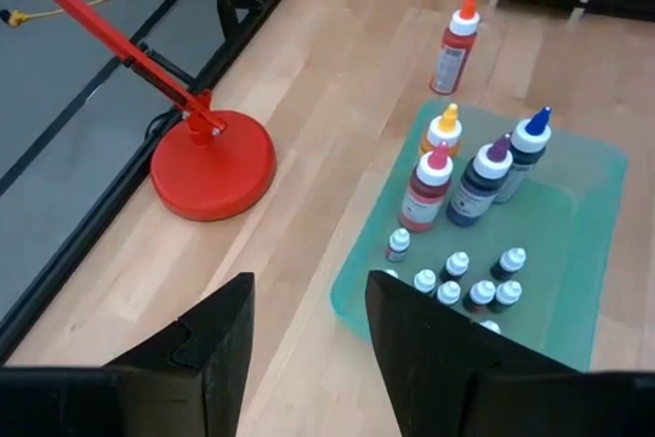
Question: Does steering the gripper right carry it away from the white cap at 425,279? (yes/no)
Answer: No.

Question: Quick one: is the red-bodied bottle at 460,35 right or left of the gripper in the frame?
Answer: Right.

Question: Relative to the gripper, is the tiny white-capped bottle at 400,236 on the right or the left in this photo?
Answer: Right.

